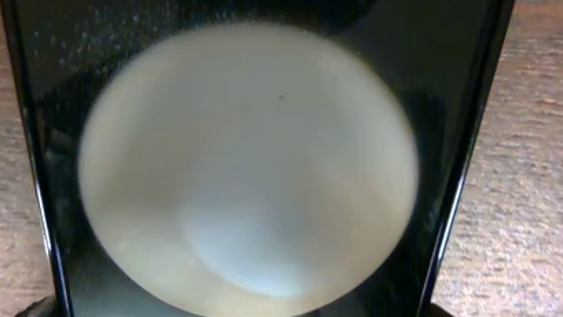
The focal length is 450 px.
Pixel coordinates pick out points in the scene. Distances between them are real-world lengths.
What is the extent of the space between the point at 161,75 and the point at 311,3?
0.03 m

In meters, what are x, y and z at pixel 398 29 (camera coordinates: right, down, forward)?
(0.017, -0.019, 0.069)

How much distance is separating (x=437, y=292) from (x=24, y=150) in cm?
10.9

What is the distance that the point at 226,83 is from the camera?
0.07 metres

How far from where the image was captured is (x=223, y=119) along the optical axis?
0.231 ft

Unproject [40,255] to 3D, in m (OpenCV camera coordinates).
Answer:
(-0.062, 0.025, 0.110)

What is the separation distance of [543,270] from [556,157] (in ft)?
0.11

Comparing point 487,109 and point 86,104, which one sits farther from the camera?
point 487,109

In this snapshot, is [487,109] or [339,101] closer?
[339,101]

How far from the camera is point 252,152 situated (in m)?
0.07

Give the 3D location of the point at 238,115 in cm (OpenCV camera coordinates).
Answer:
(-0.7, -0.7, 7.0)

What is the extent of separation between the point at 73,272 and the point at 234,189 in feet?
0.12

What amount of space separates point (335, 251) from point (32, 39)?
61 mm

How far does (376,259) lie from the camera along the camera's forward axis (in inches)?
3.29

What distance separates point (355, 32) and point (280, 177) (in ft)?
0.08

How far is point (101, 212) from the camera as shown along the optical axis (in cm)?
7.5

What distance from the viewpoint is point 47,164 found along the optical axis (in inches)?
2.83

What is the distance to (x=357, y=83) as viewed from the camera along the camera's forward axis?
0.07 meters

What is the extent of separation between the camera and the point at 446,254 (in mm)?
116

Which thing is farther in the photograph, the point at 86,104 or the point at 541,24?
the point at 541,24

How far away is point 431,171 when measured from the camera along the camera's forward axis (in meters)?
0.08
